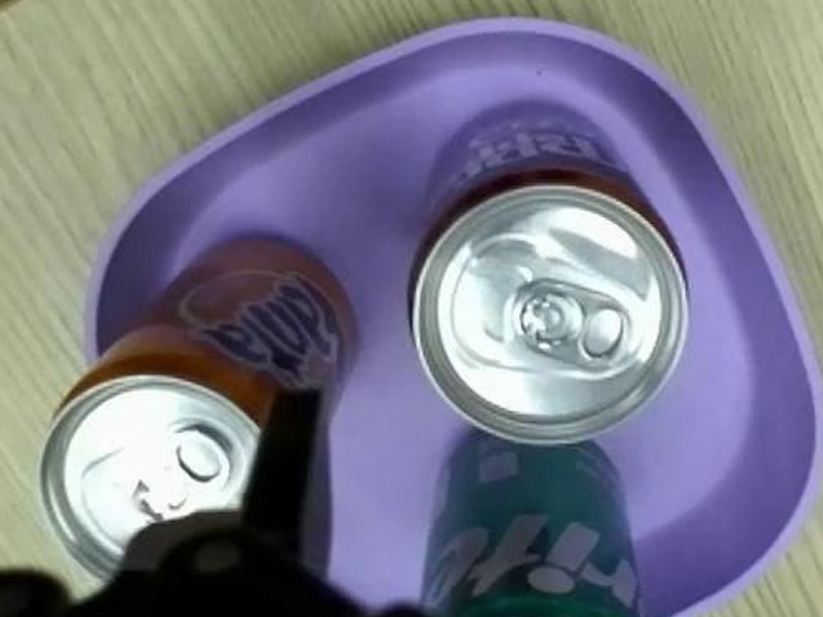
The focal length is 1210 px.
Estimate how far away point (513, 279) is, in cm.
24.0
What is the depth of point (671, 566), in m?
0.361
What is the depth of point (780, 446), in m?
0.344
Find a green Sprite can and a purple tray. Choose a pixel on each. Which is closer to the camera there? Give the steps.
Green Sprite can: at (530, 561), depth ≈ 28.0 cm
Purple tray: at (309, 176), depth ≈ 34.2 cm
Depths: 28.0 < 34.2
Closer to the camera: green Sprite can
